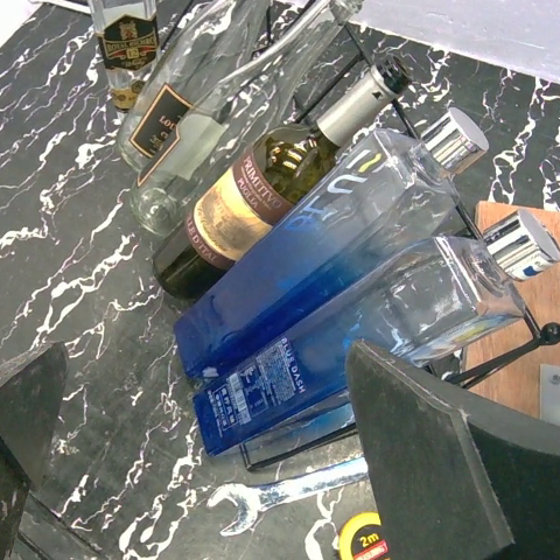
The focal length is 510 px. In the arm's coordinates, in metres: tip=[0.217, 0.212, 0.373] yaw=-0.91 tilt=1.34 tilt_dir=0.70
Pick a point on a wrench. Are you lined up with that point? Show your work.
Wrench: pixel (253, 498)
Spot straight below the gripper: (270, 476)
Offset right in the picture ~ -0.016 m
Offset up in the picture ~ -0.018 m
Picture right, in the arm's axes = (cos(yaw), sin(yaw)) = (cos(-0.91), sin(-0.91)) = (0.614, -0.790)
Picture up, in the arm's axes = (-sin(yaw), cos(yaw)) = (0.790, 0.614)
Move = offset right * picture right + offset up * picture up = -0.016 * (0.614, -0.790) + (-0.018) * (0.790, 0.614) = (-0.024, 0.002) m
Target = tip + move = (0.217, 0.212) + (-0.024, 0.002) = (0.193, 0.214) m
Distance to move = sqrt((-0.024)**2 + 0.002**2) = 0.024 m
Lined up (within 0.02 m)? 0.024 >= 0.02, so no
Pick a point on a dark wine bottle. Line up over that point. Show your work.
Dark wine bottle: pixel (274, 174)
Spot straight below the gripper: (270, 476)
Offset right in the picture ~ 0.026 m
Offset up in the picture ~ 0.214 m
Picture right, in the arm's axes = (cos(yaw), sin(yaw)) = (cos(-0.91), sin(-0.91)) = (0.614, -0.790)
Picture up, in the arm's axes = (-sin(yaw), cos(yaw)) = (0.790, 0.614)
Move = offset right * picture right + offset up * picture up = 0.026 * (0.614, -0.790) + 0.214 * (0.790, 0.614) = (0.185, 0.111) m
Target = tip + move = (0.217, 0.212) + (0.185, 0.111) = (0.402, 0.323) m
Distance to move = sqrt(0.185**2 + 0.111**2) = 0.216 m
Lined up to begin with (within 0.02 m)? 0.216 >= 0.02, so no
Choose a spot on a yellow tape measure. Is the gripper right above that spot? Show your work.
Yellow tape measure: pixel (361, 531)
Spot straight below the gripper: (270, 476)
Offset right in the picture ~ 0.074 m
Offset up in the picture ~ -0.047 m
Picture right, in the arm's axes = (cos(yaw), sin(yaw)) = (cos(-0.91), sin(-0.91)) = (0.614, -0.790)
Picture up, in the arm's axes = (-sin(yaw), cos(yaw)) = (0.790, 0.614)
Move = offset right * picture right + offset up * picture up = 0.074 * (0.614, -0.790) + (-0.047) * (0.790, 0.614) = (0.008, -0.087) m
Target = tip + move = (0.217, 0.212) + (0.008, -0.087) = (0.225, 0.125) m
Distance to move = sqrt(0.008**2 + (-0.087)**2) = 0.087 m
Lined up (within 0.02 m)? 0.087 >= 0.02, so no
